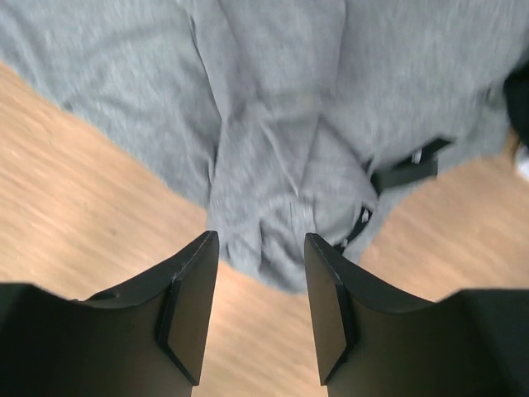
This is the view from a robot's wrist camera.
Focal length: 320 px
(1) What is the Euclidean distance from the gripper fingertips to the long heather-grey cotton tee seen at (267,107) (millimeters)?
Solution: 100
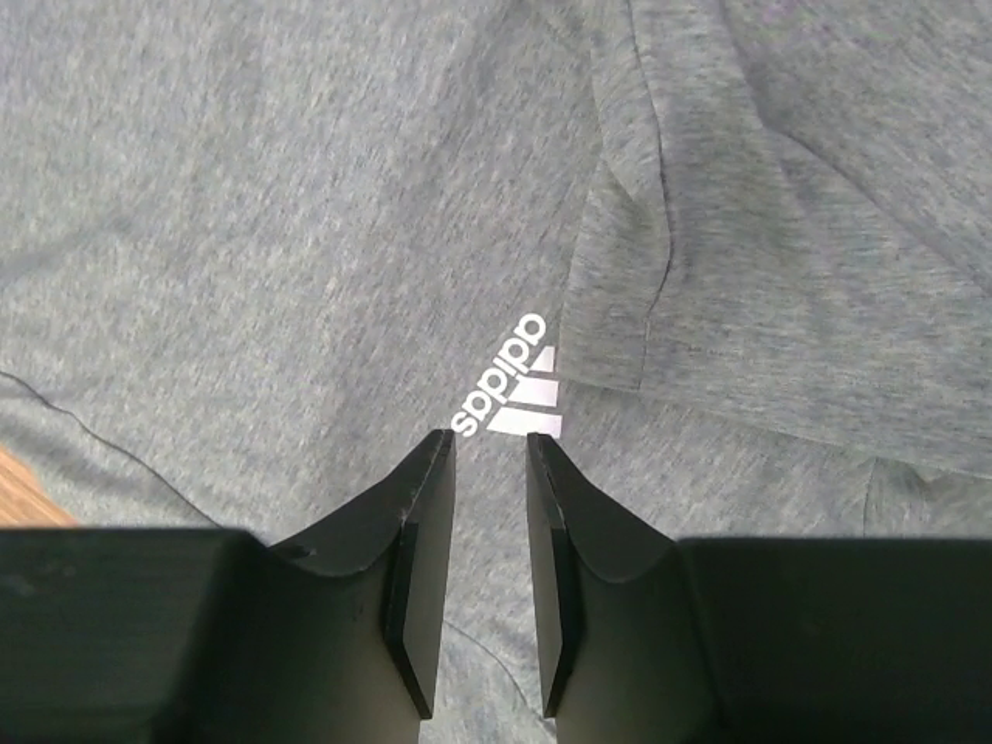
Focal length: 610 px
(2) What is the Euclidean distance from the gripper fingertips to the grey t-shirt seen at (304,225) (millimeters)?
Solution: 126
